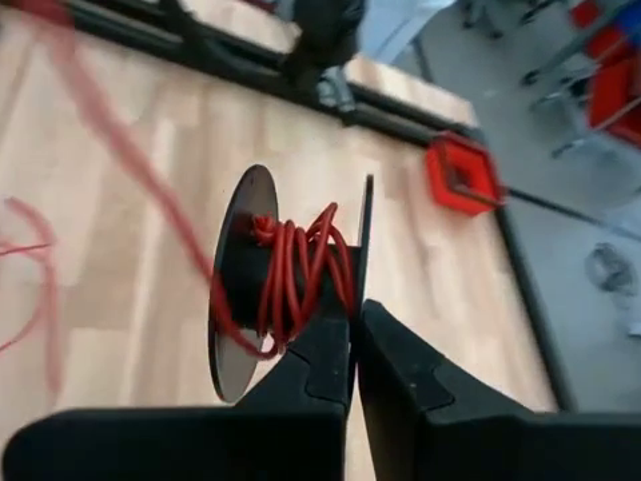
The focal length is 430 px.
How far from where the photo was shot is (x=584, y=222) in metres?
2.64

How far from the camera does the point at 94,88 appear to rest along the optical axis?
45.5cm

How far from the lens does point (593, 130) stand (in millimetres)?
2748

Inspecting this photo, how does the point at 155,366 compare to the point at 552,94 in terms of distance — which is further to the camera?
the point at 552,94

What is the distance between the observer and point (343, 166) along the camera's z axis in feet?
1.96

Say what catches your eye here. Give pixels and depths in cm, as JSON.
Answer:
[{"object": "table", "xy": [162, 174], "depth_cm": 44.8}, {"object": "black spool", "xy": [243, 289], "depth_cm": 12.3}]

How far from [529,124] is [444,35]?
0.84 meters

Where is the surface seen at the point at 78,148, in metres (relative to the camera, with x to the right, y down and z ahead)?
(-0.237, -0.089, 0.414)

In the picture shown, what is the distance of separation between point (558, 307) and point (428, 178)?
1767 mm

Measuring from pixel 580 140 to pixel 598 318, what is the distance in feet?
4.12

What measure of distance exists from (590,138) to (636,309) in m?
1.12

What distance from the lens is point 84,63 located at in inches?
18.28

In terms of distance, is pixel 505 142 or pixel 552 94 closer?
pixel 505 142

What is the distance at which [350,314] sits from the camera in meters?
0.10

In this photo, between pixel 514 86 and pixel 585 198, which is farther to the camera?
pixel 514 86

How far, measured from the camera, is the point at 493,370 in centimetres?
55.2

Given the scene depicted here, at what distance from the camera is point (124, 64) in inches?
19.35

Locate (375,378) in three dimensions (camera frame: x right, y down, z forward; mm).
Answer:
(10, 25, 78)
